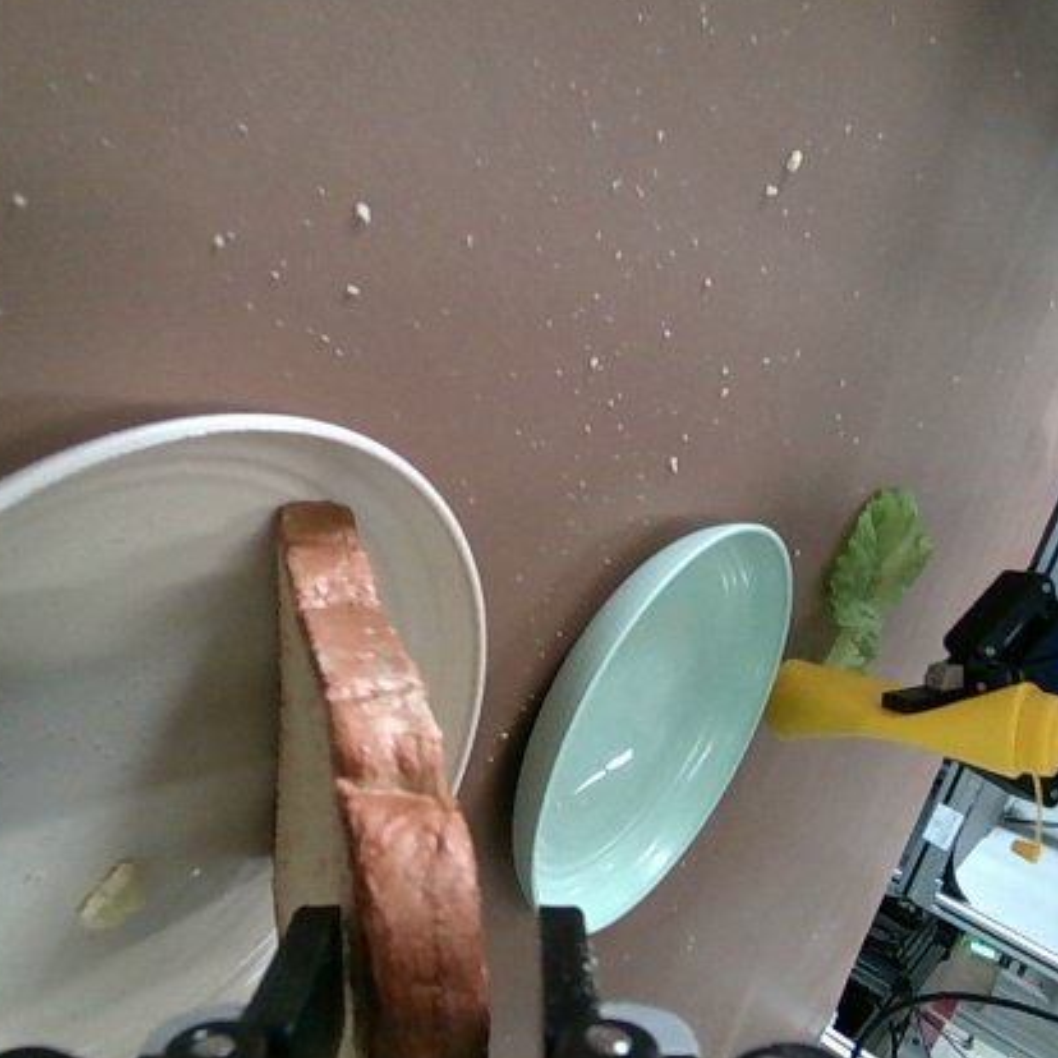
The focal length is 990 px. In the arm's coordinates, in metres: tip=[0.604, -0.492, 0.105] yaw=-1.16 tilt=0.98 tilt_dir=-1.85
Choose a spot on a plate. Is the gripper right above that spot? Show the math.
Plate: pixel (29, 706)
Going straight down, the gripper lands at: (312, 860)
Offset right in the picture ≈ -0.018 m
Offset up in the picture ≈ 0.013 m
Picture right, in the arm's axes = (cos(yaw), sin(yaw)) = (cos(-1.16), sin(-1.16)) = (0.399, -0.917)
Picture up, in the arm's axes = (-sin(yaw), cos(yaw)) = (0.917, 0.399)
Move = offset right × picture right + offset up × picture up = -0.018 × (0.399, -0.917) + 0.013 × (0.917, 0.399) = (0.005, 0.022) m
New position = tip + move = (0.604, -0.492) + (0.005, 0.022) = (0.609, -0.470) m
Distance to move = √(0.005² + 0.022²) = 0.023 m
Lined up (within 0.02 m)? 0.023 ≥ 0.02, so no
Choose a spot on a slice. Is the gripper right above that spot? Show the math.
Slice: pixel (376, 847)
Going straight down, the gripper lands at: (312, 860)
Offset right in the picture ≈ -0.003 m
Offset up in the picture ≈ 0.024 m
Picture right, in the arm's axes = (cos(yaw), sin(yaw)) = (cos(-1.16), sin(-1.16)) = (0.399, -0.917)
Picture up, in the arm's axes = (-sin(yaw), cos(yaw)) = (0.917, 0.399)
Move = offset right × picture right + offset up × picture up = -0.003 × (0.399, -0.917) + 0.024 × (0.917, 0.399) = (0.021, 0.012) m
New position = tip + move = (0.604, -0.492) + (0.021, 0.012) = (0.625, -0.480) m
Distance to move = √(0.021² + 0.012²) = 0.024 m
Lined up (within 0.02 m)? 0.024 ≥ 0.02, so no
